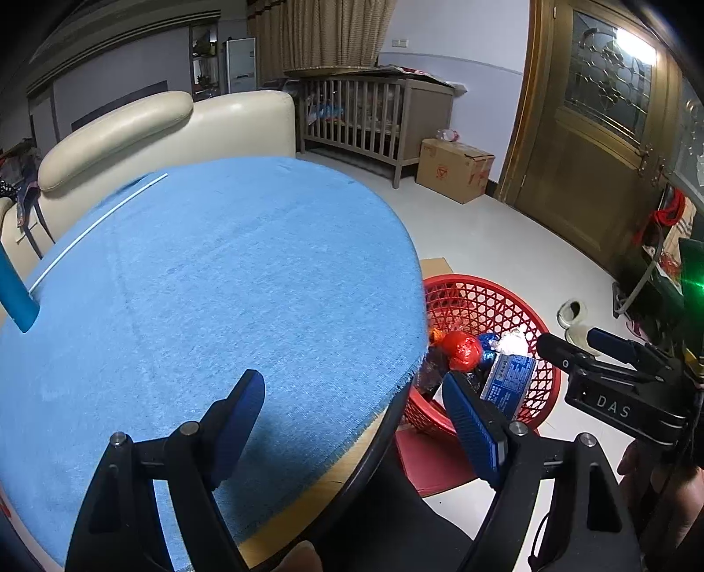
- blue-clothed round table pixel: x=211, y=273
